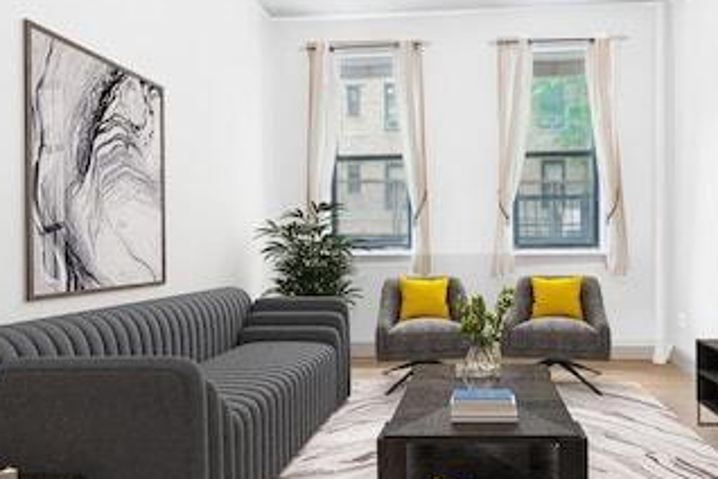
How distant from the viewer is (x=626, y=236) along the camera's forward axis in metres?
6.50

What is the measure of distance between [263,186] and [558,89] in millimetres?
2960

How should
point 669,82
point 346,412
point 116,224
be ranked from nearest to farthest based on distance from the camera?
point 116,224 < point 346,412 < point 669,82

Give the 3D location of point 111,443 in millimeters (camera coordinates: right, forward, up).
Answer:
(-806, 2486, -680)

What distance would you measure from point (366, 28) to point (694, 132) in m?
3.20

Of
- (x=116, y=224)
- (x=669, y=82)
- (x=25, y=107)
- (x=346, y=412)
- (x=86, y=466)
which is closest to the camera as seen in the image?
(x=86, y=466)

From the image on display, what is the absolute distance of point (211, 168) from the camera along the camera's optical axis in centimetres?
559

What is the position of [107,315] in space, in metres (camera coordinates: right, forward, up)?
(-1.15, 3.49, -0.35)

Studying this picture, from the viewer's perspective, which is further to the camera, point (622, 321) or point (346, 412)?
point (622, 321)

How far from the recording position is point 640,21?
6.47 m

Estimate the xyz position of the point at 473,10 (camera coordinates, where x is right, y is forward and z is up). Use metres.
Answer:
(1.10, 6.75, 2.17)

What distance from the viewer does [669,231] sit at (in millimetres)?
6373

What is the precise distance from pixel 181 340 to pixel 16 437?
4.94 ft

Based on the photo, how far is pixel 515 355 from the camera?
5358 millimetres

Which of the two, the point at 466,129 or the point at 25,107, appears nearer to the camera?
the point at 25,107

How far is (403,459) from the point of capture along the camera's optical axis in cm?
290

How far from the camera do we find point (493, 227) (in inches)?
267

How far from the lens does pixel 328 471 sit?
3.60 meters

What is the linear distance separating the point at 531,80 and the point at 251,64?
2.59 m

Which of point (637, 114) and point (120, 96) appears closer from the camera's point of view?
point (120, 96)

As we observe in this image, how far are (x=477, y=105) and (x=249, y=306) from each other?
303 cm

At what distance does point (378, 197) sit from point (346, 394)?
98.6 inches

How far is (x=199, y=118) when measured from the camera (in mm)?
5394
